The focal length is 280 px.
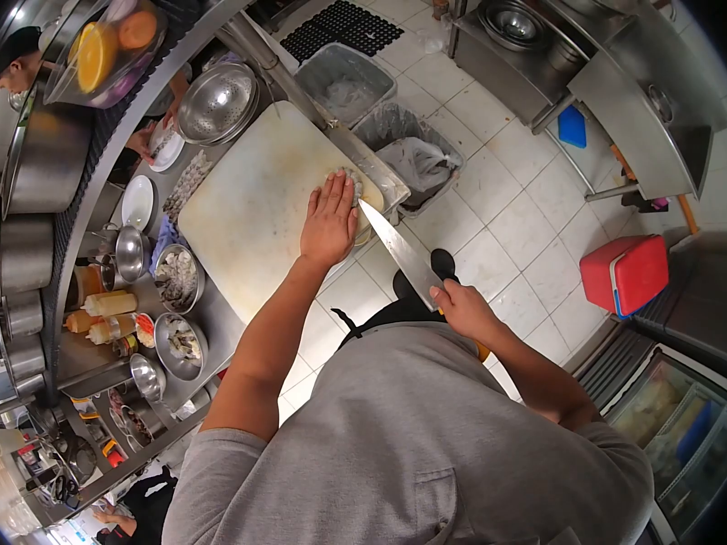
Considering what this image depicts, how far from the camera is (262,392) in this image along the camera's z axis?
29.4 centimetres

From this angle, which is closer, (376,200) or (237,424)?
(237,424)

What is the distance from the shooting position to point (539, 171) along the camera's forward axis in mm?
1147

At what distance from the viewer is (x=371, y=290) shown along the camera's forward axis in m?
1.373

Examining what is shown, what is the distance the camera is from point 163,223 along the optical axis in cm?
62.6

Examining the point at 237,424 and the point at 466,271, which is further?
the point at 466,271

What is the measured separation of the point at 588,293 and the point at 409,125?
4.273 feet

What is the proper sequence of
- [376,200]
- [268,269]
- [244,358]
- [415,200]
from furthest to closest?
1. [415,200]
2. [268,269]
3. [376,200]
4. [244,358]

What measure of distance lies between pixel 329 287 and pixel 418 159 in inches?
29.69

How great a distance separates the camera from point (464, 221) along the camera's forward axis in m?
1.281

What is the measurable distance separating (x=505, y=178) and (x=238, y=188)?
1208 mm

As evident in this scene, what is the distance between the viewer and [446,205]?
1.295 meters

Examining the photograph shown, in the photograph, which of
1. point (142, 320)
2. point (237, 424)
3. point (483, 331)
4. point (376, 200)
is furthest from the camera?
point (142, 320)

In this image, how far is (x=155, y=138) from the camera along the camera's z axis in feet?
2.008

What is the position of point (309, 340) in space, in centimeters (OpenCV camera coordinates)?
(-29.5, 37.8, 151.1)

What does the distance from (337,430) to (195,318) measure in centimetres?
59.3

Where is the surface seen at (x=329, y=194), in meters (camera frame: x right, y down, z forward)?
(-0.059, -0.135, 0.475)

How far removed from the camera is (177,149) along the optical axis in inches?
23.58

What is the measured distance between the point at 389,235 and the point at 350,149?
8.27 inches

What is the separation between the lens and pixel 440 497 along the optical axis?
157mm

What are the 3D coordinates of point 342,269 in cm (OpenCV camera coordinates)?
(-10.0, -1.3, 138.0)

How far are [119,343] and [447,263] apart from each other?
138.0 cm

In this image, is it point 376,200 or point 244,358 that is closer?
point 244,358
